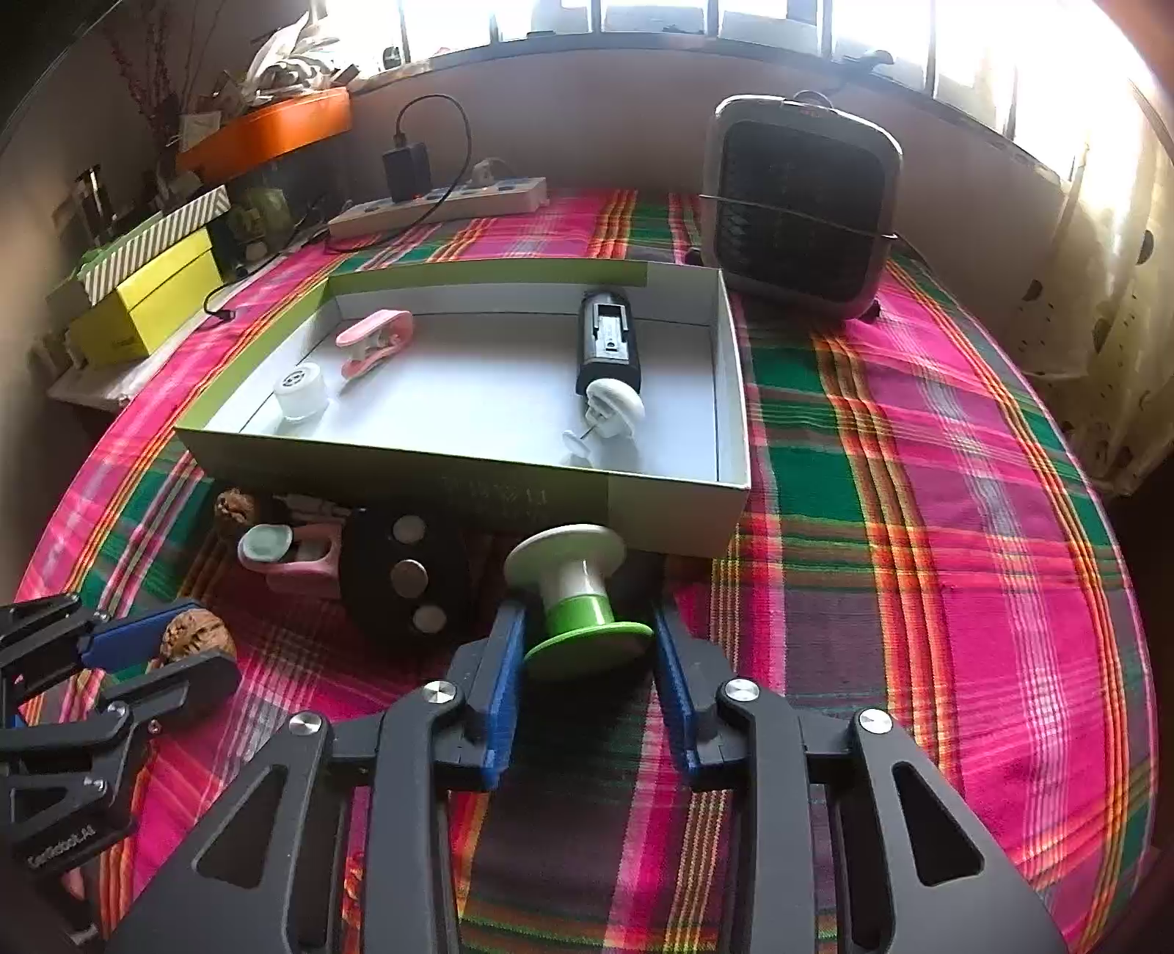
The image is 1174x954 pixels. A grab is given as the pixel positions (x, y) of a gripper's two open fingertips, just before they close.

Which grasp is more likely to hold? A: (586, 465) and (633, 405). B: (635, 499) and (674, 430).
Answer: A

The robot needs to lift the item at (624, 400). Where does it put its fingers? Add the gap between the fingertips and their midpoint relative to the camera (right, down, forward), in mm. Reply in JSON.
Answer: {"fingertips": [[569, 426], [658, 440]], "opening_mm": 34, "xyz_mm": [11, -22, 169]}

